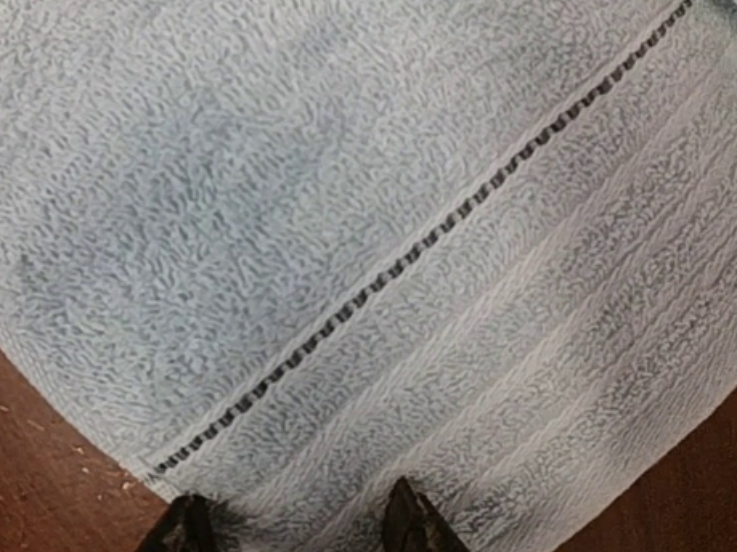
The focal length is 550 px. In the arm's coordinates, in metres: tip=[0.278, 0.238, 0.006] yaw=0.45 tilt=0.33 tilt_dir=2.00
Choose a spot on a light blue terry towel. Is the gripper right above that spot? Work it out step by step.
Light blue terry towel: pixel (342, 170)
Spot straight below the gripper: (300, 522)
Gap right in the image ≈ 0.008 m
Gap up in the image ≈ 0.064 m
Image right, in the arm's axes = (cos(yaw), sin(yaw)) = (cos(0.45), sin(0.45)) = (0.900, 0.435)
Image up, in the arm's axes = (-sin(yaw), cos(yaw)) = (-0.435, 0.900)
Move = gap right × image right + gap up × image up = 0.008 × (0.900, 0.435) + 0.064 × (-0.435, 0.900) = (-0.021, 0.061) m
New position = tip + move = (0.278, 0.238) + (-0.021, 0.061) = (0.257, 0.299) m
Length of the move = √((-0.021)² + 0.061²) = 0.065 m
Lined up (within 0.02 m)? 0.065 ≥ 0.02, so no
